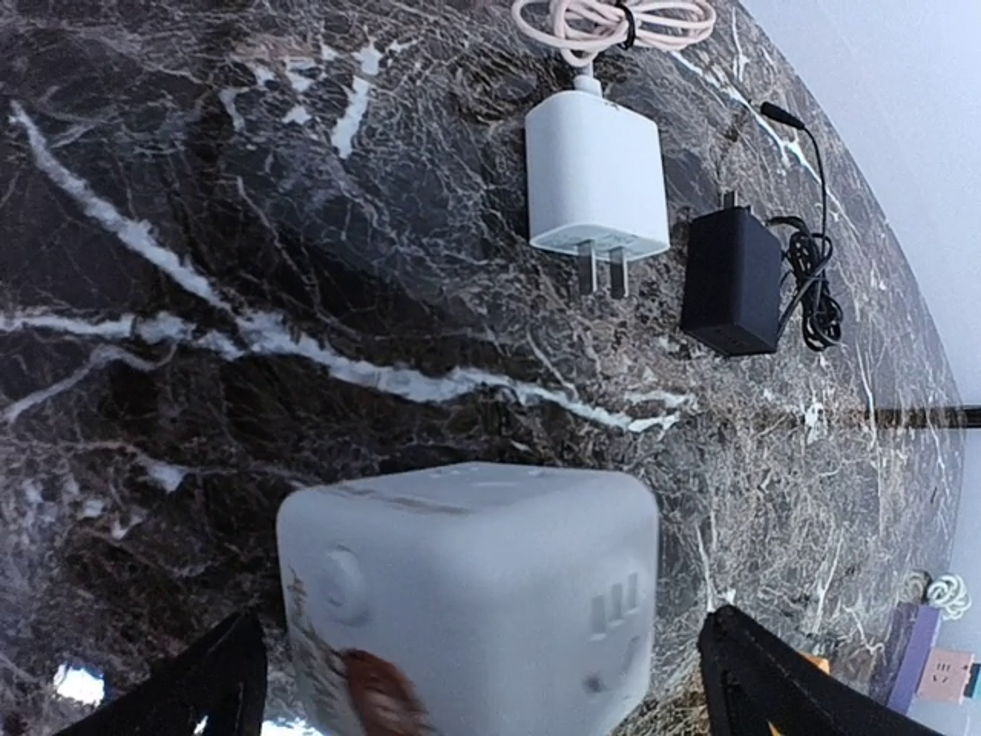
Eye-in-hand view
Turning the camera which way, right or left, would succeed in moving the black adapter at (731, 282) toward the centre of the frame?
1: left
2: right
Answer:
2
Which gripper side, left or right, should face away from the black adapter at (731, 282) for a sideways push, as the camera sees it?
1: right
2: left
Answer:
2
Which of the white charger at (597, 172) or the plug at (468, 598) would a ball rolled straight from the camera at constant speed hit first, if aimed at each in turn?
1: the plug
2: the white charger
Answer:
1
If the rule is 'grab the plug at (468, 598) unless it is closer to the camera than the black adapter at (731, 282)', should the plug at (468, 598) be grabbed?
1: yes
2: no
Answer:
2
